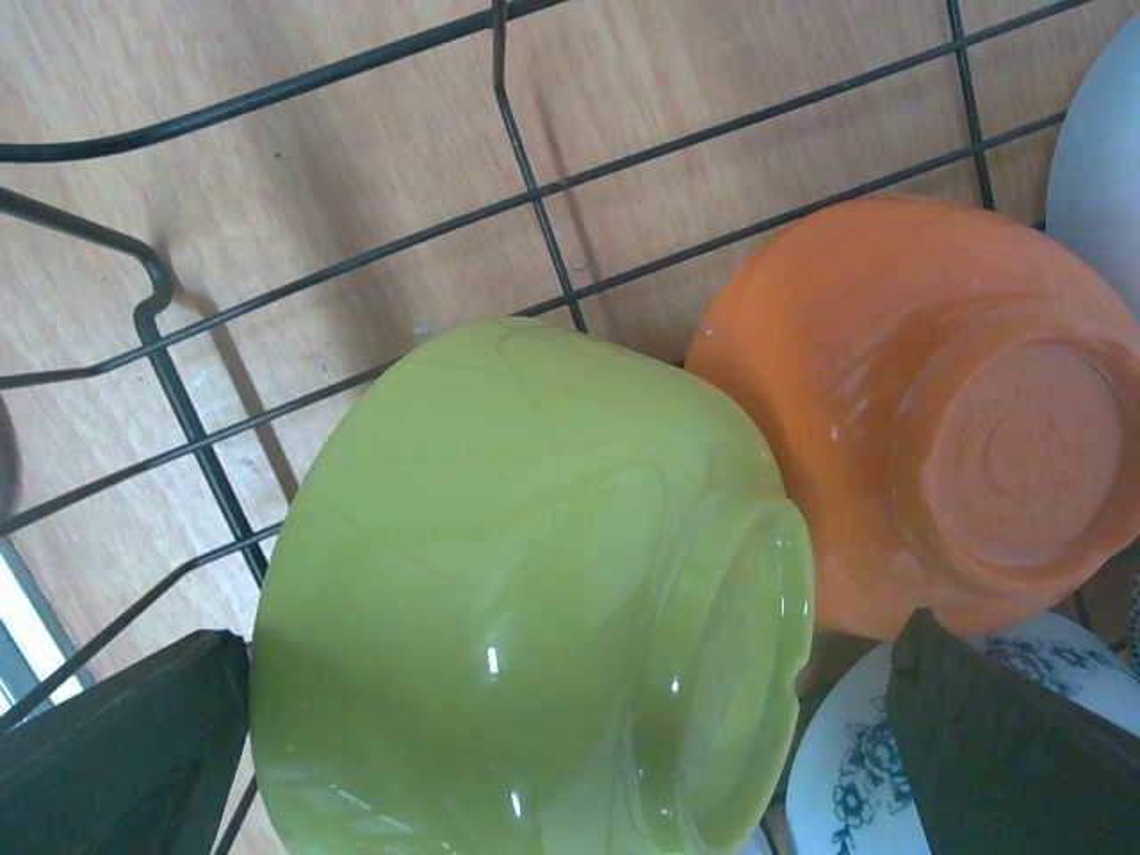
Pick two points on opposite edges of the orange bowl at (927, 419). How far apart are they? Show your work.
Real span ~ 10.4 cm
Edges: (840, 205), (1048, 607)
Span in the image = sqrt((1048 - 840)**2 + (607 - 205)**2) = 453 px
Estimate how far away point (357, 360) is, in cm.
19.5
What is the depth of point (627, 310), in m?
0.20
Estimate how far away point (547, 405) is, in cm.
9.6
